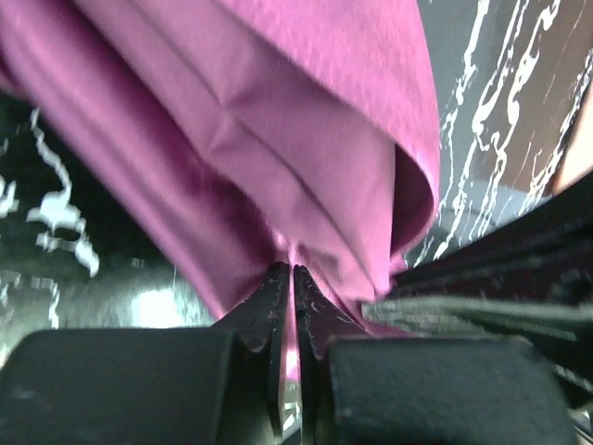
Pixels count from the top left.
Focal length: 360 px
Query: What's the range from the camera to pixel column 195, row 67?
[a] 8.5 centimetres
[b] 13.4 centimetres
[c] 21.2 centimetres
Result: a
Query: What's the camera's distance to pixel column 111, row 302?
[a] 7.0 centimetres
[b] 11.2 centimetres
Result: b
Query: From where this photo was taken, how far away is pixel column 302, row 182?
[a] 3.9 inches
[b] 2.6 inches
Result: a
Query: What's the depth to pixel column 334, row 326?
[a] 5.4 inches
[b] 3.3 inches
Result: b
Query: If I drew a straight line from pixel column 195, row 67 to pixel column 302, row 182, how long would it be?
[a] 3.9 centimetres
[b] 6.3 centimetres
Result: a
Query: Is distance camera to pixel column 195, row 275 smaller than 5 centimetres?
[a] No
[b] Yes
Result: a
